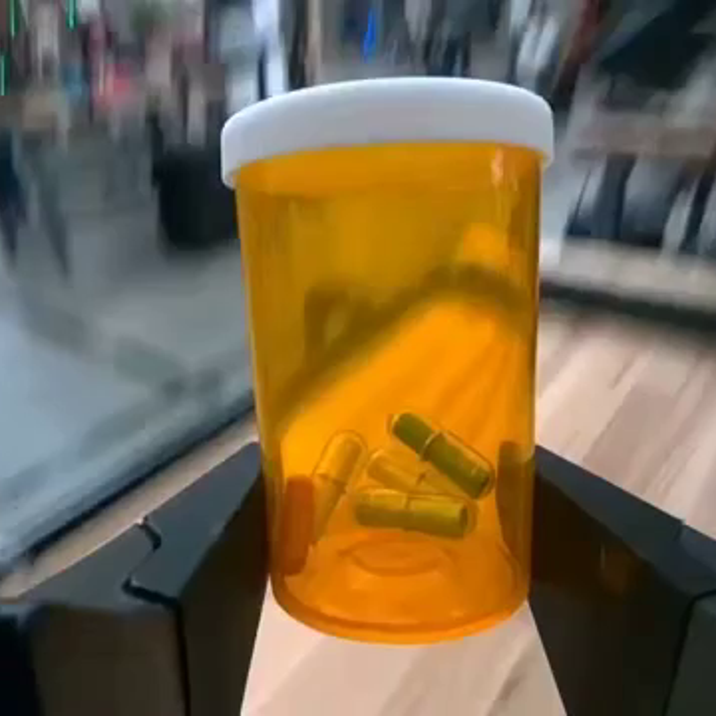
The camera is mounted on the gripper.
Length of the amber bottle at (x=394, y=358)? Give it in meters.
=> 0.073 meters
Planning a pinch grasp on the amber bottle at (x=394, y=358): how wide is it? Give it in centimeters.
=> 4.0 centimeters
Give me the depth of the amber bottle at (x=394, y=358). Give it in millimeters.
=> 85 millimeters
